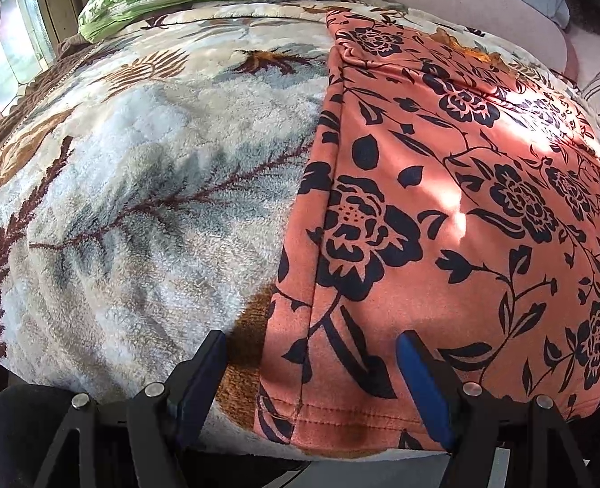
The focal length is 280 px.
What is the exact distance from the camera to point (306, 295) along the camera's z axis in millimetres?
117

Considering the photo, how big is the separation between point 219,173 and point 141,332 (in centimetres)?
9.6

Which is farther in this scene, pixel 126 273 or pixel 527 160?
pixel 527 160

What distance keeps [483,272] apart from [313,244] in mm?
94

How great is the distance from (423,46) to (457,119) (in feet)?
0.533

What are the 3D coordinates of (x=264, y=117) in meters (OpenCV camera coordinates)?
(-0.025, -0.089, 0.178)

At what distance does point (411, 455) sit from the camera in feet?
0.341

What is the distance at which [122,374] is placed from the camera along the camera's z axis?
0.103m

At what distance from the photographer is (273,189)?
14.9 centimetres

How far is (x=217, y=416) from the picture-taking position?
10.4 cm

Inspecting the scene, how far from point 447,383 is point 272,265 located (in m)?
0.091

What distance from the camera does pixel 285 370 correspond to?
0.105 metres

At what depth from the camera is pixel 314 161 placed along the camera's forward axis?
15.3 cm

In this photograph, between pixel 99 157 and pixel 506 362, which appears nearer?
pixel 506 362

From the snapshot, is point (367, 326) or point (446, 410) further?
point (367, 326)

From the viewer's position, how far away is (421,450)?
100mm

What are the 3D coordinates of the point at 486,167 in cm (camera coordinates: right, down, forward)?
(13.8, -6.0, 16.6)

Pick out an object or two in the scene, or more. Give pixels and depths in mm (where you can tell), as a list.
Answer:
- pale floor (356,482)
- fluffy leaf-patterned blanket (132,177): 142 mm
